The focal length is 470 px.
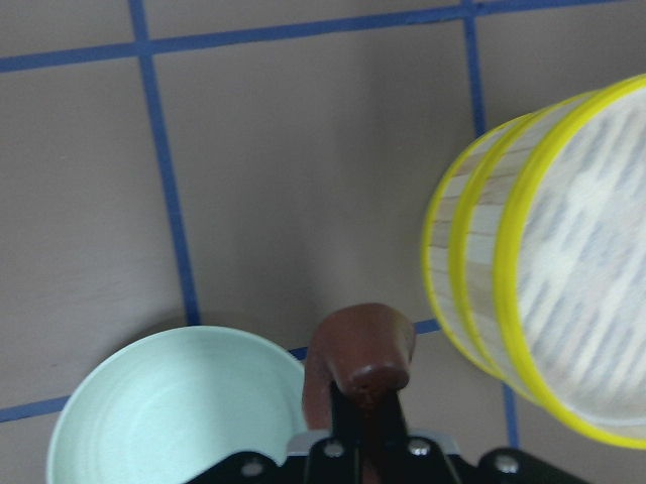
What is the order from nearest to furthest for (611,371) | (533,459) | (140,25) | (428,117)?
(533,459), (611,371), (140,25), (428,117)

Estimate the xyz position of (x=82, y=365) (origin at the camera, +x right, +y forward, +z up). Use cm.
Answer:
(-17.7, 33.7, -9.0)

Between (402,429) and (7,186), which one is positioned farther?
(7,186)

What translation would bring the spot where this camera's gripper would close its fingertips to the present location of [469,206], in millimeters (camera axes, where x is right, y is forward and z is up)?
(77, 130, 80)

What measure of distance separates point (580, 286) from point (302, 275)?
191mm

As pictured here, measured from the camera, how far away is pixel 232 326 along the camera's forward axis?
0.352 metres

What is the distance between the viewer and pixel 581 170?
11.41 inches

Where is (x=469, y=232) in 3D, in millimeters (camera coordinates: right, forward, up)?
(87, 284, 5)

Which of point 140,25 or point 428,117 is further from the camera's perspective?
point 428,117

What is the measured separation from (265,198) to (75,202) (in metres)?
0.133

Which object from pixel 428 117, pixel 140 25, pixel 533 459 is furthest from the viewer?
pixel 428 117

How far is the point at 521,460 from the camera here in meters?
0.107

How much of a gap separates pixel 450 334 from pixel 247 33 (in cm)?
26.9

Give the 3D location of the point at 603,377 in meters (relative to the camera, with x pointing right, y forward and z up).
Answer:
(0.181, 0.305, -0.090)

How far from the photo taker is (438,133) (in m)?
0.364

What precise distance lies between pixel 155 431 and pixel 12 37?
0.293 meters

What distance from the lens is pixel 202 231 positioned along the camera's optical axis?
0.343m

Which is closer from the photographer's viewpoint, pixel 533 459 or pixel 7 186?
pixel 533 459

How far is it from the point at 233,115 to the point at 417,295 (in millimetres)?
197

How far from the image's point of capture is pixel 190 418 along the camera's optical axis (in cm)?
34.7

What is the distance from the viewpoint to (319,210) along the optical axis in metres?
0.355

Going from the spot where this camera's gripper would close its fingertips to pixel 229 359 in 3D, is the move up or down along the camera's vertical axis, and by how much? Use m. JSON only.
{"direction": "down", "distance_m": 0.030}

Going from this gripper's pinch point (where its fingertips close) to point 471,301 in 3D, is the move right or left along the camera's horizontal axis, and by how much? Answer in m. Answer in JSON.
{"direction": "right", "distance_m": 0.077}

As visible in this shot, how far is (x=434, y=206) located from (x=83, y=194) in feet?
0.834

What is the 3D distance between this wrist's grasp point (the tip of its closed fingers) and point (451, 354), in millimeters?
239

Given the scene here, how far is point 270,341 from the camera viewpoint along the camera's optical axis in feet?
1.171

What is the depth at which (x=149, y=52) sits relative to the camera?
0.329 metres
